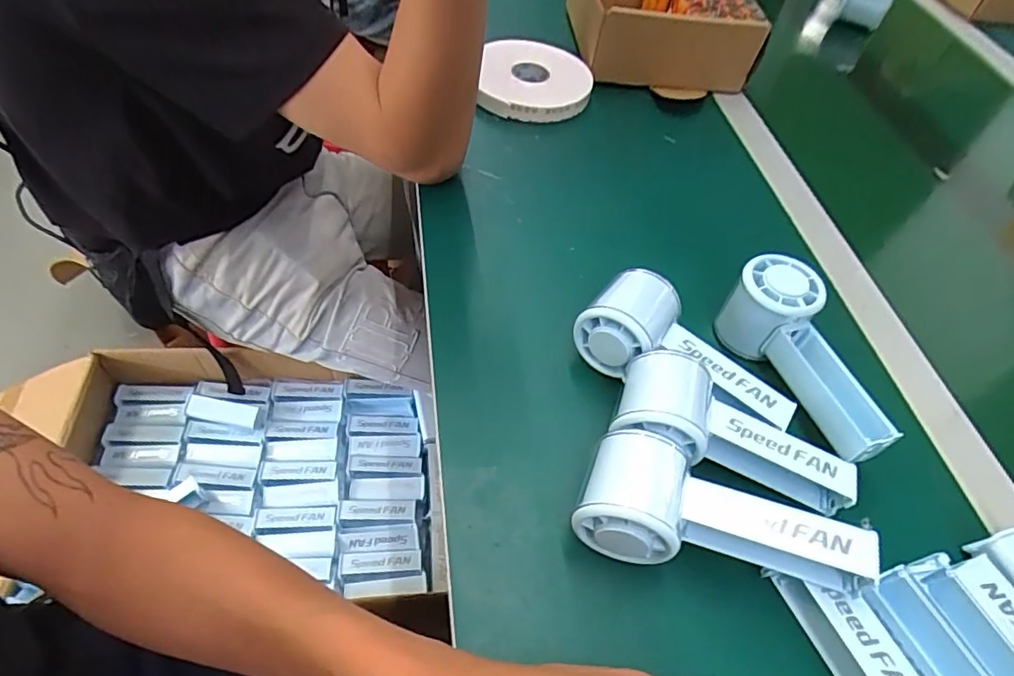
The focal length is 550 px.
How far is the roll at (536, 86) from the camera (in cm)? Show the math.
Edges: (479, 81), (593, 81)
Actual span ≈ 12.4 cm
Apparent span = 593 - 479 = 114 px
Depth = focal length * actual span / apparent span = 550 * 12.4 / 114 = 59.8 cm
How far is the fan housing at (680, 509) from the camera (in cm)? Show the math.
Edges: (596, 455), (876, 580)
Actual span ≈ 17.0 cm
Apparent span = sqrt((876 - 596)^2 + (580 - 455)^2) = 307 px
Depth = focal length * actual span / apparent span = 550 * 17.0 / 307 = 30.5 cm
